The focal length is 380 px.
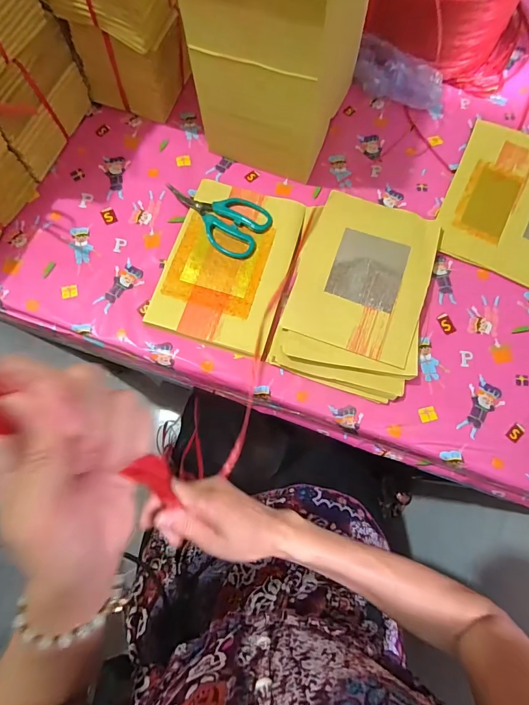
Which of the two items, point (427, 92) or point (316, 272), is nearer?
point (316, 272)

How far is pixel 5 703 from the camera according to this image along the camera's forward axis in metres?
0.273

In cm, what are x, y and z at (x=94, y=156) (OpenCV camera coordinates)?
(-25.8, -29.7, 57.2)

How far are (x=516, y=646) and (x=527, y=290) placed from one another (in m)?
0.419

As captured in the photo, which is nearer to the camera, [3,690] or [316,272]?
[3,690]

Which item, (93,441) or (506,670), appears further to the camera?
(506,670)

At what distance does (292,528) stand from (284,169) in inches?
19.82

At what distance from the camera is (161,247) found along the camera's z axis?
1.752 feet

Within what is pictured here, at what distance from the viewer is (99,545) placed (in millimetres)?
186

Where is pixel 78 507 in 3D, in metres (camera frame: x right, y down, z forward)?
(-0.082, 0.069, 0.166)

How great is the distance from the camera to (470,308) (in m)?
0.516

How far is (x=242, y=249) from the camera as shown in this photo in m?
0.518

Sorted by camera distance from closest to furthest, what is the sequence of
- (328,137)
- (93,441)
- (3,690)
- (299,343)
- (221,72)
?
(93,441) → (3,690) → (299,343) → (221,72) → (328,137)

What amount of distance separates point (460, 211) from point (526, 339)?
20.6cm

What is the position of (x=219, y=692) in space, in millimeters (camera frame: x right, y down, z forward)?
(-32, 243, 269)

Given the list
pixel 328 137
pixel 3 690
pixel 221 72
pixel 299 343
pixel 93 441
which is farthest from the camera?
pixel 328 137

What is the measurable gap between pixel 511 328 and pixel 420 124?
0.355 m

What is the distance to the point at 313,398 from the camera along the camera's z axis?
0.478m

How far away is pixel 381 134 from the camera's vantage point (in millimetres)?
594

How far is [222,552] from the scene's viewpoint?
1.104ft

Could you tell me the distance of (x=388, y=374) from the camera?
0.460 metres

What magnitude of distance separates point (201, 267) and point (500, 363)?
0.416m

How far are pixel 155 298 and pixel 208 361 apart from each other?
10.8 cm
